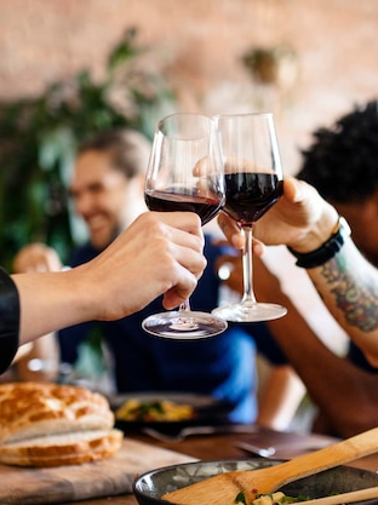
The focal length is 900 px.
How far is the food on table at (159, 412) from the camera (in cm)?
192.2
